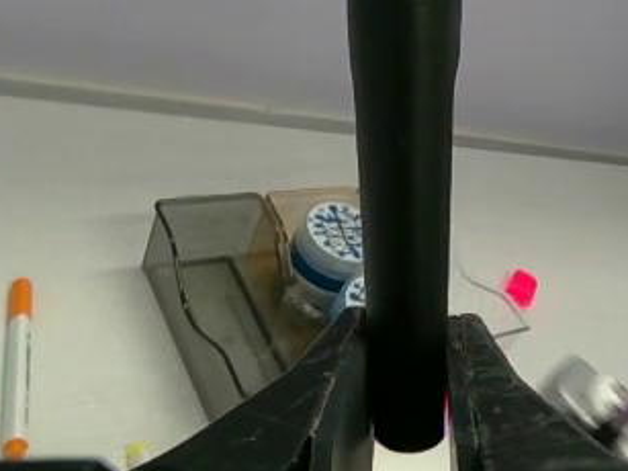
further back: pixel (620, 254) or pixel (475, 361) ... Pixel (620, 254).
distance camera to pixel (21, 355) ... 51 cm.
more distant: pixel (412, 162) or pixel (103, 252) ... Pixel (103, 252).
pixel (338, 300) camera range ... 55 cm.
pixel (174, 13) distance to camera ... 69 cm.
